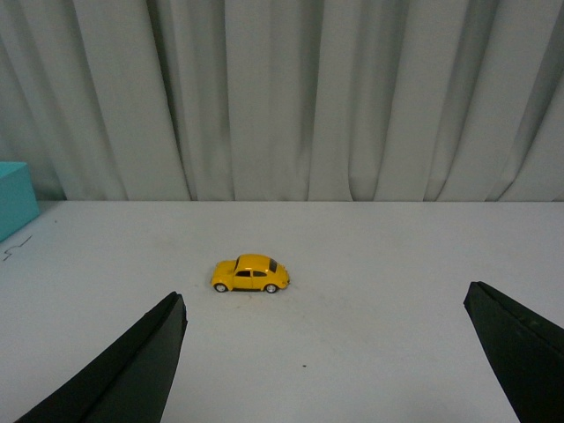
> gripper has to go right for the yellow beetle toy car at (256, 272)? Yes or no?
no
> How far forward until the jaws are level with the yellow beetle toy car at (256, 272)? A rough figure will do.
268 millimeters
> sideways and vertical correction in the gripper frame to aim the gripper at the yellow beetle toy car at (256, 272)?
left by 42 millimeters, down by 211 millimeters
